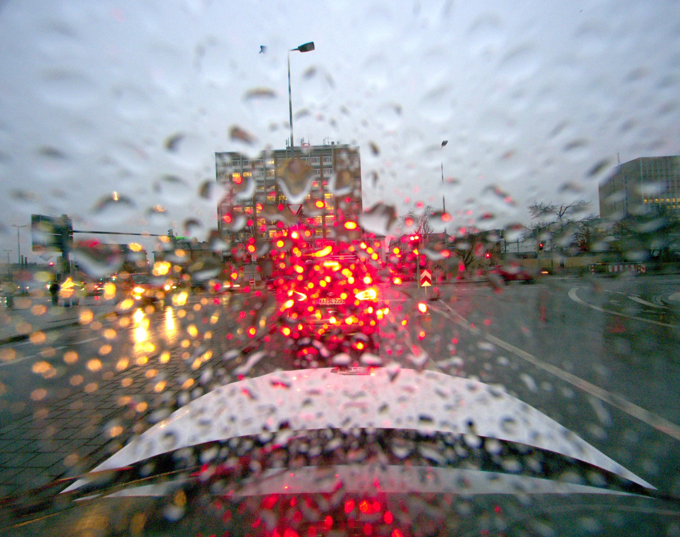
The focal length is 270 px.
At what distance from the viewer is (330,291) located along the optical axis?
4863mm

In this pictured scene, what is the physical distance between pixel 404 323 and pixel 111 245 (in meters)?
81.0

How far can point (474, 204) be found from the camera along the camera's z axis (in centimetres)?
1140

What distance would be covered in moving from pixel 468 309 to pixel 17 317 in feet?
70.6

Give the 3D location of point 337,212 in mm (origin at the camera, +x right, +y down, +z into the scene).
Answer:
(-106, -2709, 12976)

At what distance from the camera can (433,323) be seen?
39.4 feet

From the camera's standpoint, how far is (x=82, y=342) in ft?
22.0

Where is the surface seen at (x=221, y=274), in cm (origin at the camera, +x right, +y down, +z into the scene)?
(-2939, 152, 6718)

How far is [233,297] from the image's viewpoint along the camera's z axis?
2841 cm

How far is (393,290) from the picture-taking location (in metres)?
12.7

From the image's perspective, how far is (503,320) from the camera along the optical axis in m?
7.07

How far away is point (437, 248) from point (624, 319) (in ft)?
29.3

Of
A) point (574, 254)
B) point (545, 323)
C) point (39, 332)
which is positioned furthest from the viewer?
point (574, 254)

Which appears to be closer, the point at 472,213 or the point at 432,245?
the point at 472,213

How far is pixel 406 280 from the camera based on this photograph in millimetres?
12557

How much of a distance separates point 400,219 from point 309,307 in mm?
12013

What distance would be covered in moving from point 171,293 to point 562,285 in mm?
23079

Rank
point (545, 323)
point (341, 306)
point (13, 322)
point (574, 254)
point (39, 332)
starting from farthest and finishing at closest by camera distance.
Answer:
1. point (574, 254)
2. point (13, 322)
3. point (39, 332)
4. point (545, 323)
5. point (341, 306)

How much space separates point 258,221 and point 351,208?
4424 millimetres

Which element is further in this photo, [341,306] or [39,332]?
[39,332]

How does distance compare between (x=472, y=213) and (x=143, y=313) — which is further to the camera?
(x=143, y=313)

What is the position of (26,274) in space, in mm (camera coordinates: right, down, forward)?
(-61978, 1223, 54577)

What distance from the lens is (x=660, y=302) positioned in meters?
8.76
